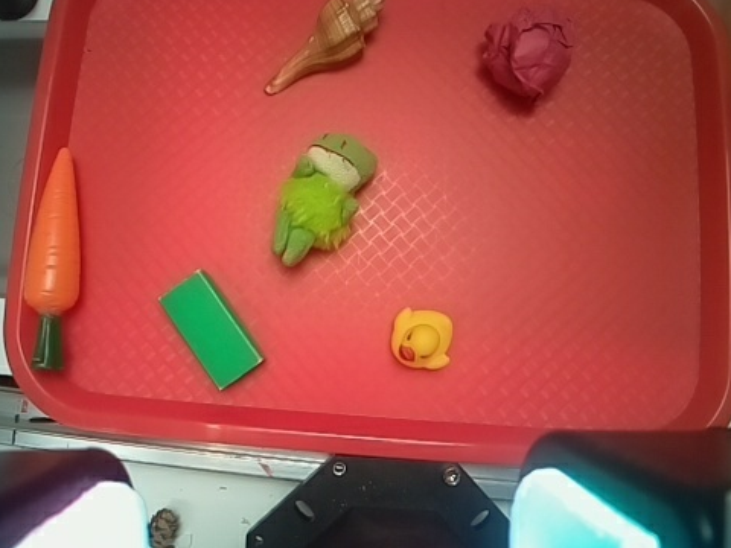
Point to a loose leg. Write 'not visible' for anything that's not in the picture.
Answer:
not visible
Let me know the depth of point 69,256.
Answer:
Point 69,256 sits about 0.268 meters away.
